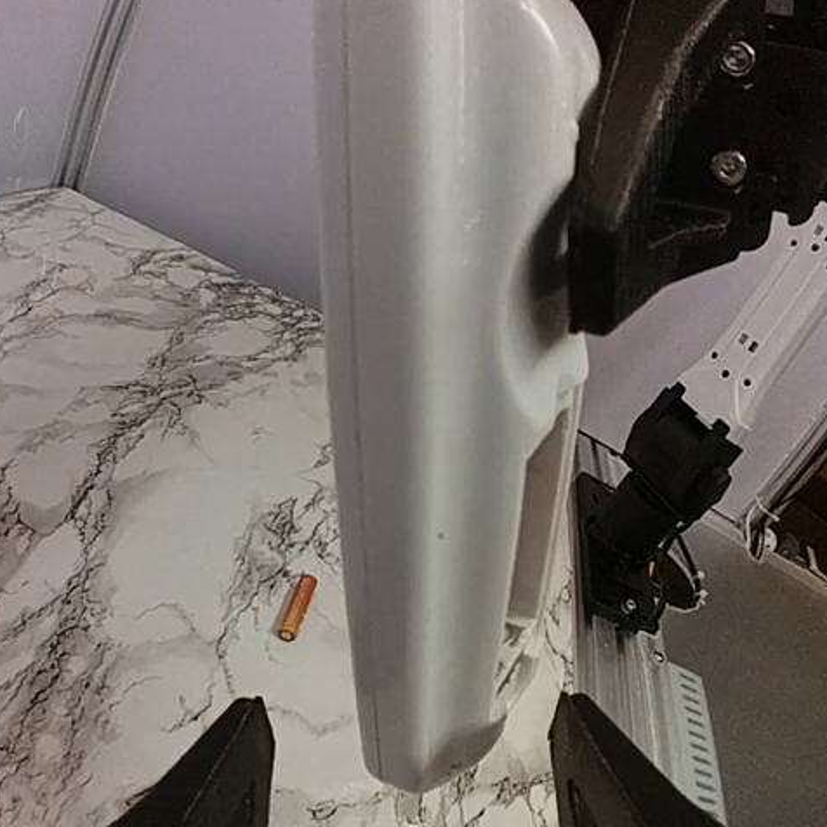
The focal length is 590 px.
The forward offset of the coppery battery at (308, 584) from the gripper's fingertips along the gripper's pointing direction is 180 millimeters.
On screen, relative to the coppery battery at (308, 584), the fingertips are lower.
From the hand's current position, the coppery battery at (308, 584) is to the left.
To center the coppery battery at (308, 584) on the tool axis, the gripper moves 54 millimeters left and 117 millimeters down.
